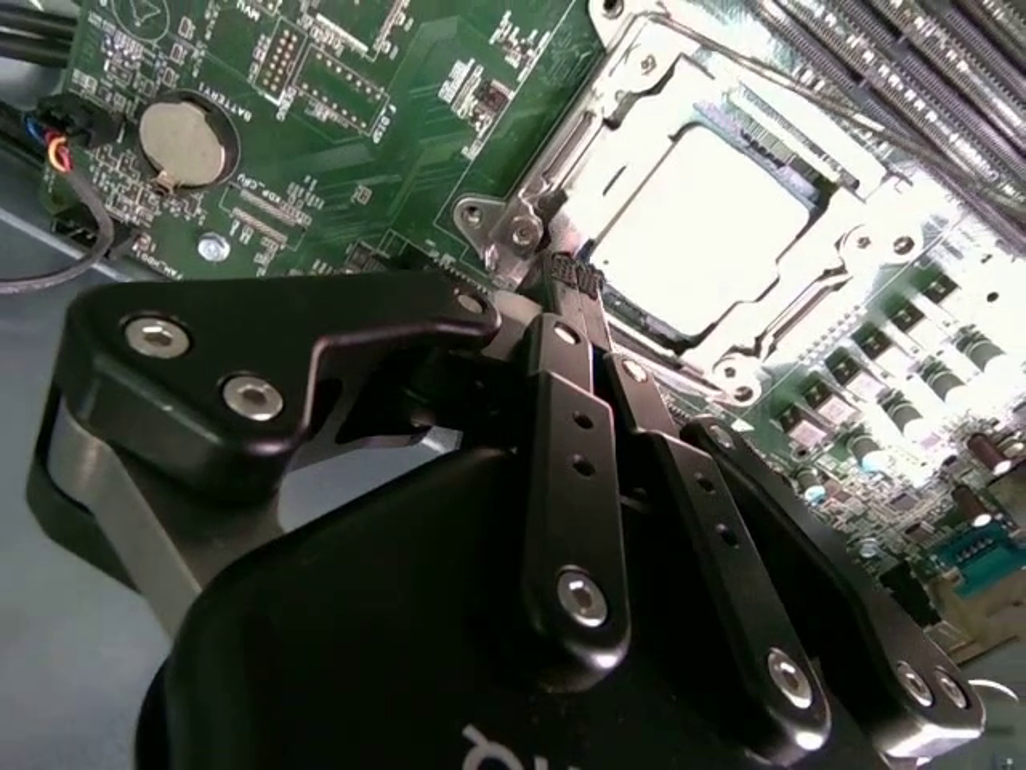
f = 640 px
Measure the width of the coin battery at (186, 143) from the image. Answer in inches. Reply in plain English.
Edge to edge, the coin battery at (186, 143) spans 0.9 in.
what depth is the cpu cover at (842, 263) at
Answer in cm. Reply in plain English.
The distance between the lens and the cpu cover at (842, 263) is 16.0 cm.
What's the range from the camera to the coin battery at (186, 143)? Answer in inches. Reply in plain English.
The z-distance from the camera to the coin battery at (186, 143) is 5.8 in.
